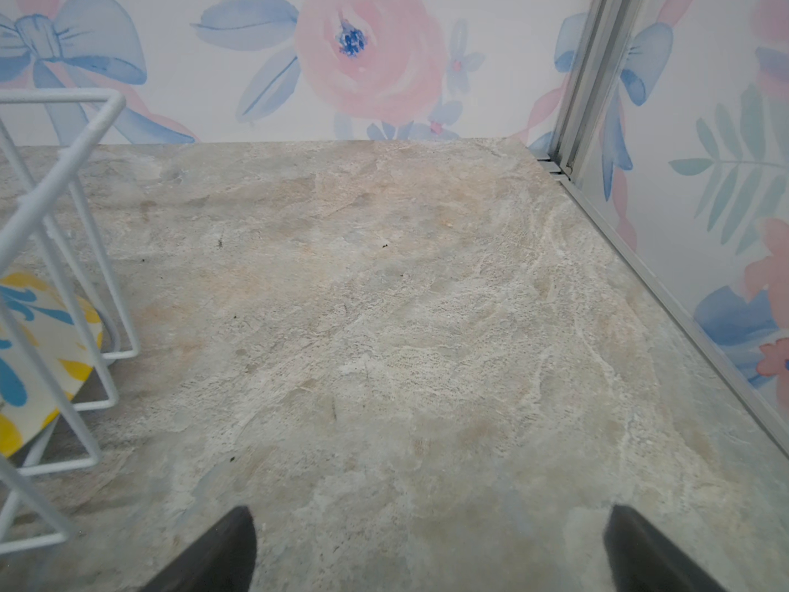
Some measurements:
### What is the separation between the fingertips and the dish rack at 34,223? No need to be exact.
13cm

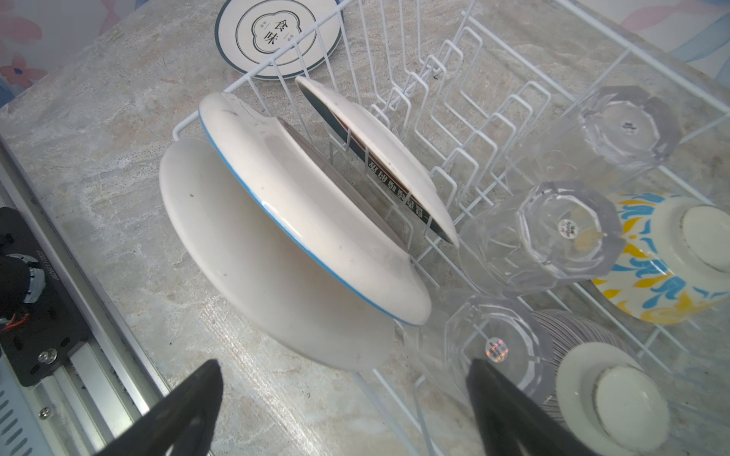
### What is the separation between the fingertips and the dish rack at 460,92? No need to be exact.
36cm

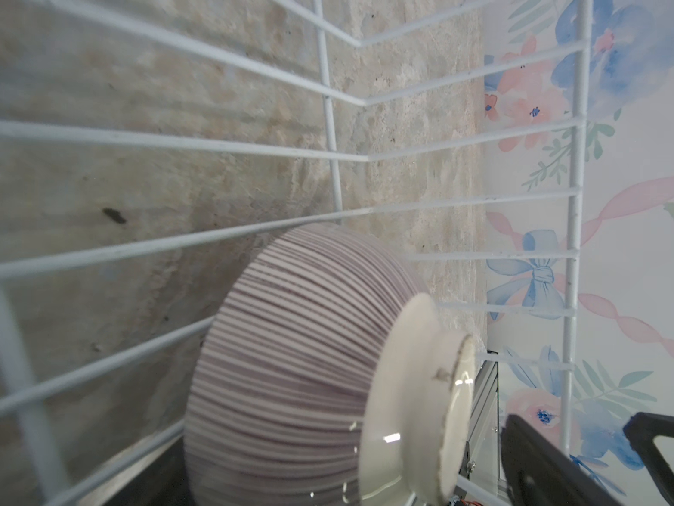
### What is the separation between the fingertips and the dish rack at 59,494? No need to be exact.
9cm

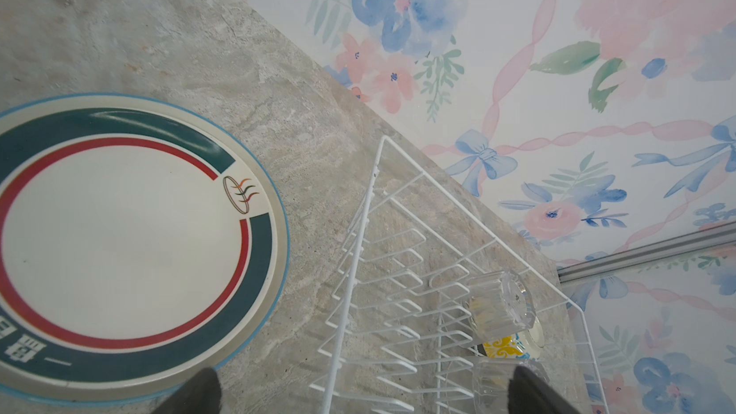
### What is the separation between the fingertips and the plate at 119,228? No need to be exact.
21cm

